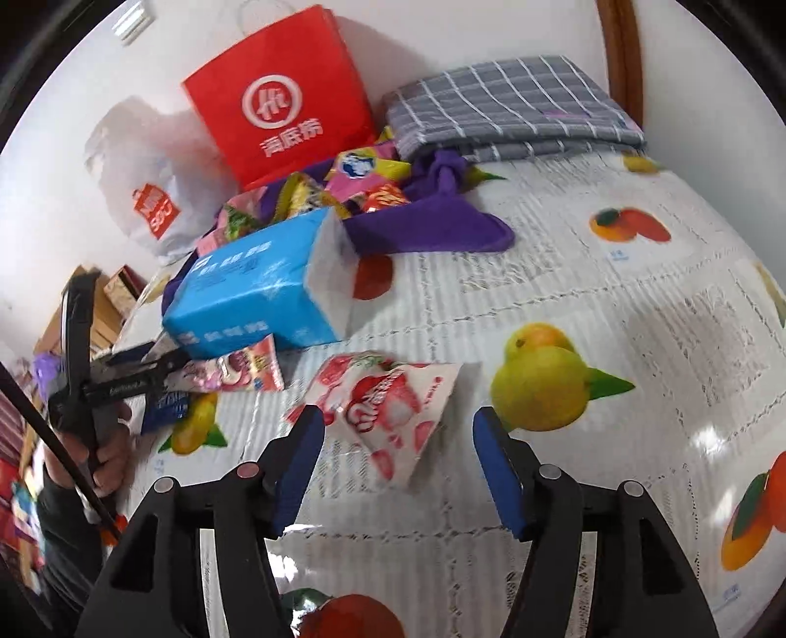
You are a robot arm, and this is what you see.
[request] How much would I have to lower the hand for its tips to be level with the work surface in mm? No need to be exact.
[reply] The drop is 19 millimeters.
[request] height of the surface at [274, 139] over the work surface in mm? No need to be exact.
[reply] Its height is 100 millimeters.
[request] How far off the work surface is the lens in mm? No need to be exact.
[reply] It's 138 millimeters up.
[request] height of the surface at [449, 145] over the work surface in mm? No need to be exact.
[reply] It's 37 millimeters up.
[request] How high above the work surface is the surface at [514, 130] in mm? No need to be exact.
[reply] Its height is 43 millimeters.
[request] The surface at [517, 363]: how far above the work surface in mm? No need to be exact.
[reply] It's 0 millimeters up.
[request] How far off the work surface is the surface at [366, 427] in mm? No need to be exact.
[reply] It's 16 millimeters up.
